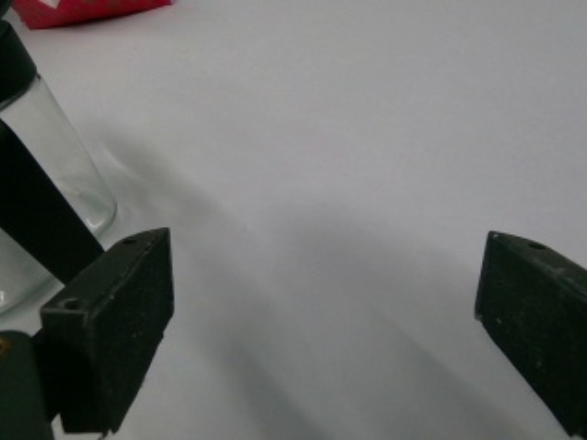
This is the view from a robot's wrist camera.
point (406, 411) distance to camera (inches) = 4
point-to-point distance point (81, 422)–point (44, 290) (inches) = 4
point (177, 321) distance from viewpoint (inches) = 6
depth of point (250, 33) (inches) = 12
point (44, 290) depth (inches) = 6
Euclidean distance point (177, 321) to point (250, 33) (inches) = 9
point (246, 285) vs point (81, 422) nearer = point (81, 422)
